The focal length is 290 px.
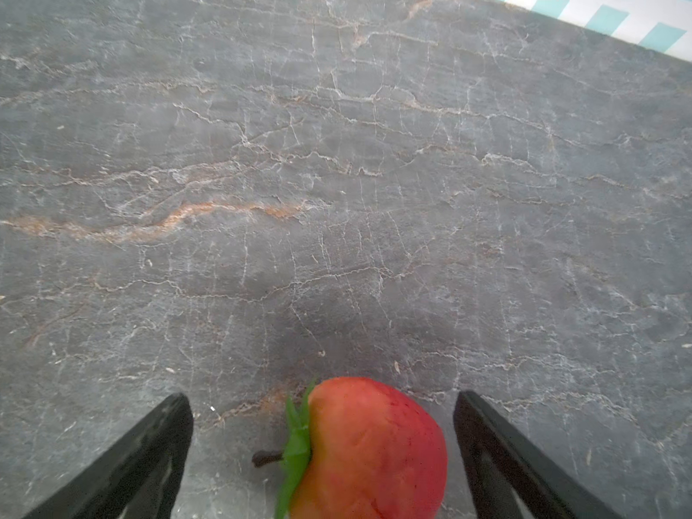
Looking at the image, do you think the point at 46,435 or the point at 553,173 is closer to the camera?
the point at 46,435

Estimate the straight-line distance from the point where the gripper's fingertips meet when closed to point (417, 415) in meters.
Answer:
0.04

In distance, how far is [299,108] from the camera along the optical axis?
206mm

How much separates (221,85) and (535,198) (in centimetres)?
23.8

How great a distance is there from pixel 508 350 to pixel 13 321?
263 mm

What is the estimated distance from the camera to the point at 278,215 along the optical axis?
177mm

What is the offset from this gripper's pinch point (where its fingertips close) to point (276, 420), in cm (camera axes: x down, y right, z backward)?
(2.7, -2.6, -4.7)

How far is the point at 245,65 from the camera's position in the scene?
0.21 metres

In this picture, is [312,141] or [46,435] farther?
[312,141]

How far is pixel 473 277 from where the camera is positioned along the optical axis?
18.6 centimetres

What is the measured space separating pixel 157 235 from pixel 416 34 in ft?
0.85

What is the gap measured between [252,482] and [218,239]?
4.57 inches

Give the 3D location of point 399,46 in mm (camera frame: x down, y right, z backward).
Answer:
(-169, 45, -244)

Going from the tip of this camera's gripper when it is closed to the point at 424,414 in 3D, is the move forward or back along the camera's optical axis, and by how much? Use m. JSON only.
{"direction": "forward", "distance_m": 0.026}

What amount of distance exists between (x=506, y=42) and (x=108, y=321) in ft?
1.20

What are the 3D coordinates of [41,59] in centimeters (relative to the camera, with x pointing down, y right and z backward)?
(-13.2, -21.6, -18.3)

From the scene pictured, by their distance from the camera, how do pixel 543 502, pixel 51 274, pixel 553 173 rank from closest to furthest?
1. pixel 543 502
2. pixel 51 274
3. pixel 553 173

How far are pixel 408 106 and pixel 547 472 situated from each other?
0.22 metres

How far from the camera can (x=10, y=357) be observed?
0.13 metres

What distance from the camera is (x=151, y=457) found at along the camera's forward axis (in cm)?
7.1

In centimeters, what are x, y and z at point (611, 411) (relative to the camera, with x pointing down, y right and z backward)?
(7.7, 14.4, -17.5)

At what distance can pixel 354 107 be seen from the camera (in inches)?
8.45

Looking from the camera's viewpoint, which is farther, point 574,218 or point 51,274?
point 574,218

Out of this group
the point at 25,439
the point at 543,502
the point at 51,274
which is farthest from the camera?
the point at 51,274

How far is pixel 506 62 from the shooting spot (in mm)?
258

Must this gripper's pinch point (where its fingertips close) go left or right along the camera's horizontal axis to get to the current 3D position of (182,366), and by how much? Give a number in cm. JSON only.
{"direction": "left", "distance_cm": 7.4}

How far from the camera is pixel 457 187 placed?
20.6 centimetres
